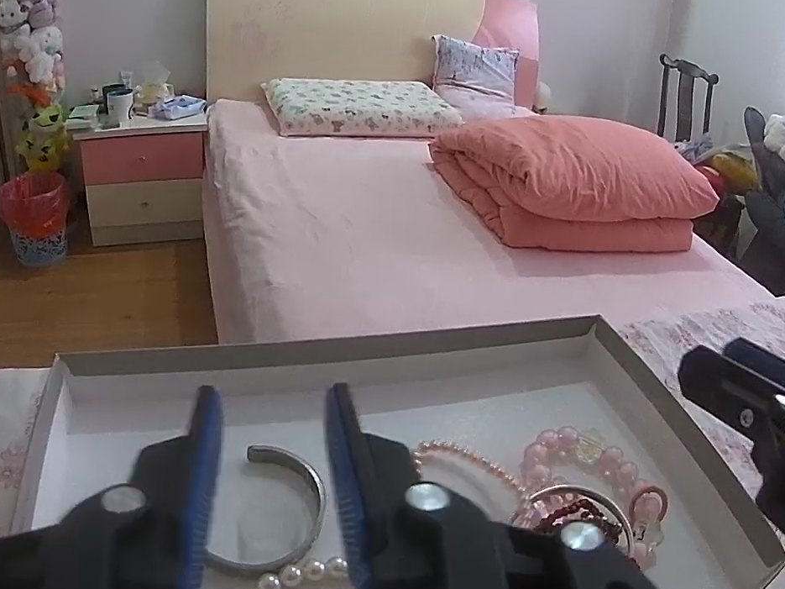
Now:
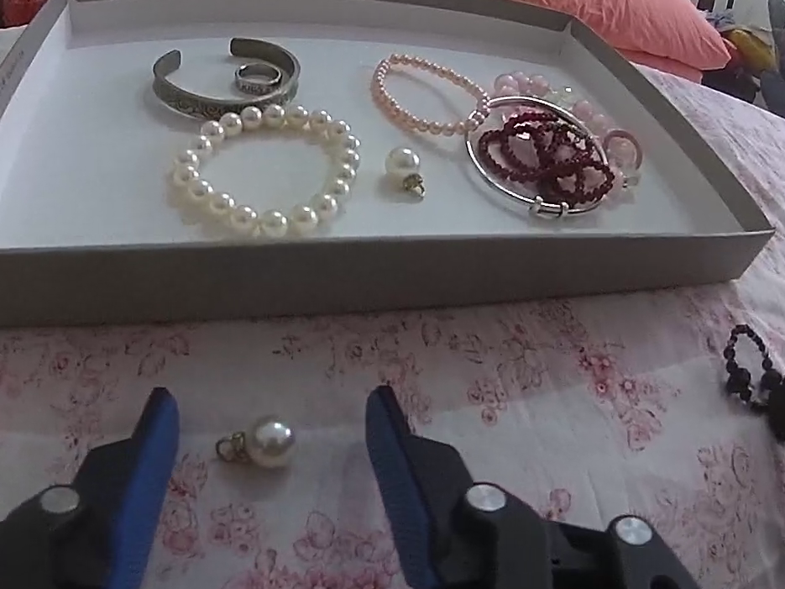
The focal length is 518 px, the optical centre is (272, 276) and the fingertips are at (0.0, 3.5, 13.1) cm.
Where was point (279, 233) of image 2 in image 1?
out of view
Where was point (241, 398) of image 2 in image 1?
out of view
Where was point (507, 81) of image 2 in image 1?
[537, 453]
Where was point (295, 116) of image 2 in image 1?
[334, 569]
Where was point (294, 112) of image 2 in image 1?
[333, 565]
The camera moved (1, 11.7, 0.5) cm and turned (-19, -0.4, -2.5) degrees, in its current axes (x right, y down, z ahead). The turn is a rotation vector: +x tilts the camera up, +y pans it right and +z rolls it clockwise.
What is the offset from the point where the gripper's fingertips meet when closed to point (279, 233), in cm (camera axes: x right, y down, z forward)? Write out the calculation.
Match in image 1: out of view, so can't triangulate
Depth by eye ≈ 16.2 cm
Right of the camera = (x - centre x) * depth / focal length = (279 - 272) * 16.2 / 518 = 0.2 cm
Down from the camera = (y - centre y) * depth / focal length = (233 - 276) * 16.2 / 518 = -1.3 cm
Offset = (right, down, depth) - fingertips = (0.2, -1.3, 16.2) - (0.0, 3.5, 13.1) = (0.2, -4.8, 3.1) cm
Is that point where the fingertips would close? no
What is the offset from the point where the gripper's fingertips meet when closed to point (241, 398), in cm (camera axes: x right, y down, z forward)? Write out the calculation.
Match in image 1: out of view, so can't triangulate
Depth by eye ≈ 13.2 cm
Right of the camera = (x - centre x) * depth / focal length = (241 - 272) * 13.2 / 518 = -0.8 cm
Down from the camera = (y - centre y) * depth / focal length = (398 - 276) * 13.2 / 518 = 3.1 cm
Offset = (right, down, depth) - fingertips = (-0.8, 3.1, 13.2) - (0.0, 3.5, 13.1) = (-0.8, -0.4, 0.1) cm
Is that point where the fingertips would close? yes
